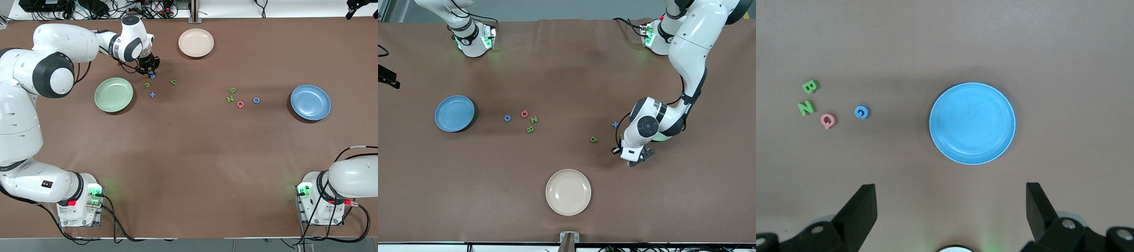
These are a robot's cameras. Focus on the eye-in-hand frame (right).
Input: How much reach is still needed along the approach axis to get level with the blue plate near <971, 122>? Measure in cm. Roughly is fine. Spell it out.
Output: forty-four centimetres
